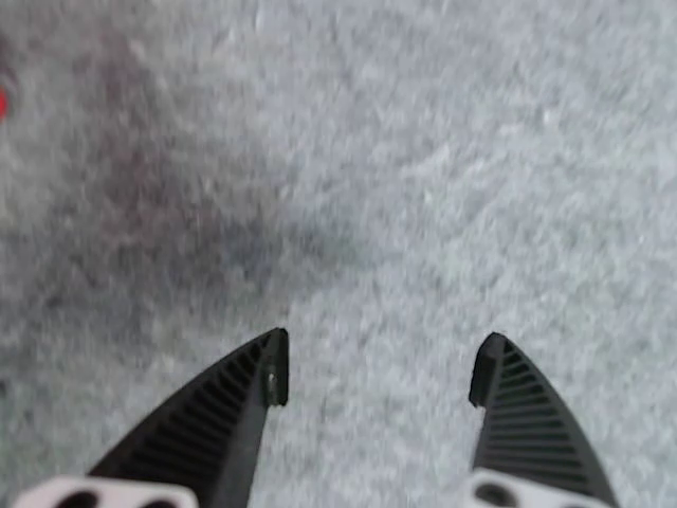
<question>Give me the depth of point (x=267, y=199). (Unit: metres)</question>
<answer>0.183</answer>
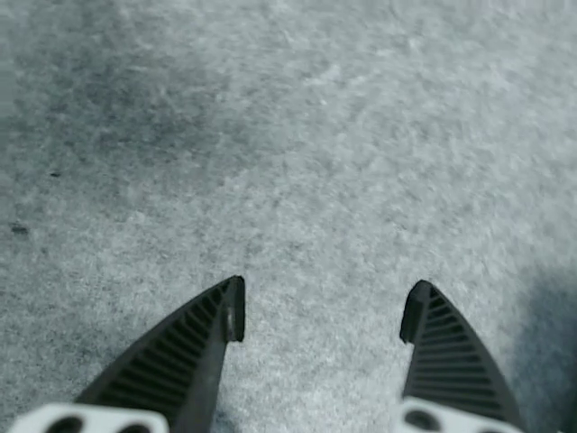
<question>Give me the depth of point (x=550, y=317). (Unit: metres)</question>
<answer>0.232</answer>
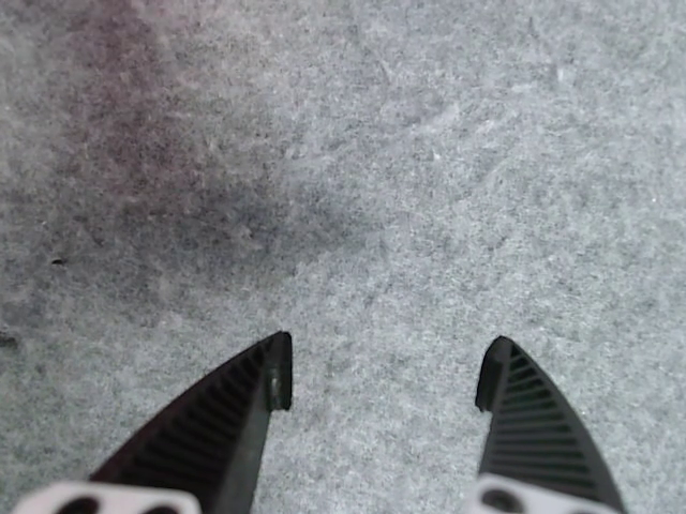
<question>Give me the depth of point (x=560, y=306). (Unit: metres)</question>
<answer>0.184</answer>
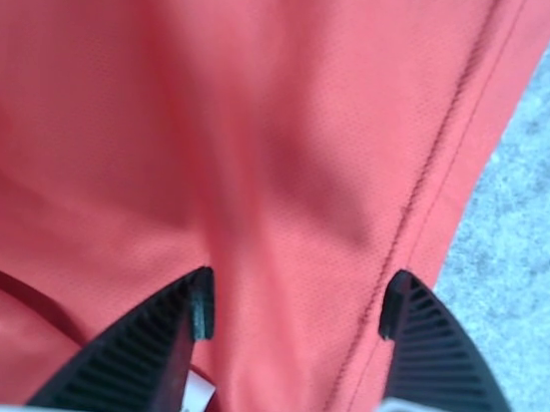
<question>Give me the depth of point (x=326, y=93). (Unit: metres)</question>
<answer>0.133</answer>
